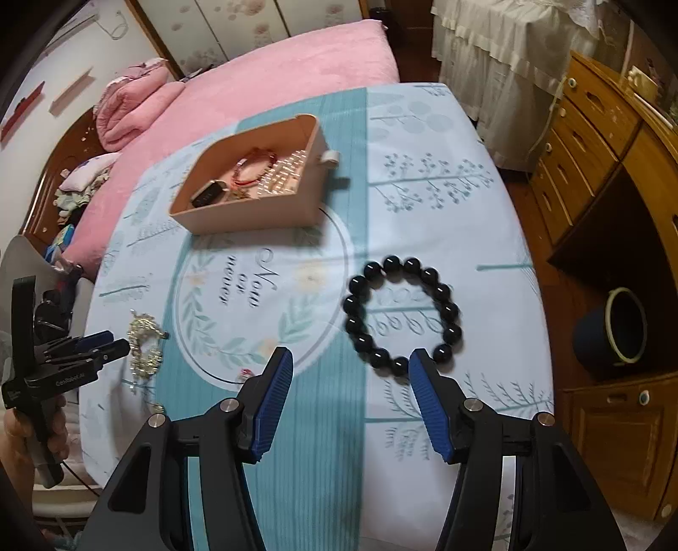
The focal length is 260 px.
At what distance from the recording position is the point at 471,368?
6.55 inches

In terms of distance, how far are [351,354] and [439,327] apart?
0.223 ft

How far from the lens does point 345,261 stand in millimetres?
217

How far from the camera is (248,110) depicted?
25.12 inches

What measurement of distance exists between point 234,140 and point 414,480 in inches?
16.00

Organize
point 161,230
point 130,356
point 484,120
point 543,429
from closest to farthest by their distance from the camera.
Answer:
point 543,429 → point 130,356 → point 161,230 → point 484,120

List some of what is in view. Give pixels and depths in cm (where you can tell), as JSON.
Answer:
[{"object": "wooden dresser", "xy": [593, 127]}, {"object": "black bead bracelet", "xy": [450, 311]}, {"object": "table", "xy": [487, 237], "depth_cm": 19.9}, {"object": "pink bed", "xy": [296, 59]}, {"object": "dark bin", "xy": [593, 339]}, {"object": "pink box", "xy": [249, 214], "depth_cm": 22.6}]

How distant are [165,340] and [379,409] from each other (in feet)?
0.766

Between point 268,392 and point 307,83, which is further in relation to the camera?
point 307,83

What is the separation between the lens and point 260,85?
2.378 feet

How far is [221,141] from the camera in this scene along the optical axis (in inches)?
10.77

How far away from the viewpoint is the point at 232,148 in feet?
0.937

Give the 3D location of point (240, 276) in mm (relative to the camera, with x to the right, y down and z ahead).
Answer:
(-106, -16, 236)

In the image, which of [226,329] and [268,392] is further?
[226,329]

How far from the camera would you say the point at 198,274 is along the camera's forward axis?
0.822ft

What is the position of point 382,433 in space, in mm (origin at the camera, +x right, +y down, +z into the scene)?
(23, 99, 163)

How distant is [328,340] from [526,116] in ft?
3.502

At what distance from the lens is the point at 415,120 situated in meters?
0.272
